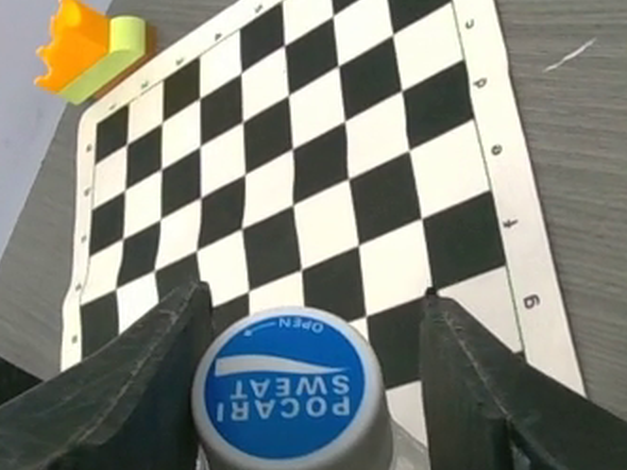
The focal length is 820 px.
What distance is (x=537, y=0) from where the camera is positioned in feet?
1.231

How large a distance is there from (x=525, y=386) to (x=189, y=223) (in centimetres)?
40.5

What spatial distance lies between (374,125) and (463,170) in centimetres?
6.4

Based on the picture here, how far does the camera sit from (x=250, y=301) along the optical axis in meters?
0.435

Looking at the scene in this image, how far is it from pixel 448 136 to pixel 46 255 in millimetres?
338

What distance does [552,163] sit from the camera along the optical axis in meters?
0.343

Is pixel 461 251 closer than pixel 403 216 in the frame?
Yes

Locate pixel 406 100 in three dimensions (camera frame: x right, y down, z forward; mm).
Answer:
(47, -67, 407)

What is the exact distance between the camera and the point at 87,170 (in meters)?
0.591

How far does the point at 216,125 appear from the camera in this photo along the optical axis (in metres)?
0.507

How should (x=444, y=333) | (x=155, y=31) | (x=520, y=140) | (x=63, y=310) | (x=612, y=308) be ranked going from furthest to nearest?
(x=155, y=31) > (x=63, y=310) > (x=520, y=140) > (x=612, y=308) > (x=444, y=333)

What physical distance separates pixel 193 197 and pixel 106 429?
0.417m

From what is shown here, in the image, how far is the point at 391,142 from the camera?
1.322 feet

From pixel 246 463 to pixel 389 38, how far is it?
337 millimetres

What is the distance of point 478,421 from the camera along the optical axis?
9.3 centimetres

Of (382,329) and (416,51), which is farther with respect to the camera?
(416,51)

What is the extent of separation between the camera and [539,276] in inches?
12.94

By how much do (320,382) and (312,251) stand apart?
0.939 ft

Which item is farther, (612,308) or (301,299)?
(301,299)

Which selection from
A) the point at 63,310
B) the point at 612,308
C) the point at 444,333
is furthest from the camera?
the point at 63,310

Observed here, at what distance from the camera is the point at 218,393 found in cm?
13.2

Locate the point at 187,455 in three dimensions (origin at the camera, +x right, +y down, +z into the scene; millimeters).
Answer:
(-20, 36, 132)

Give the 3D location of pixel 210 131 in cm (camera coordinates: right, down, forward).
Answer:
(-6.4, -6.5, 50.9)
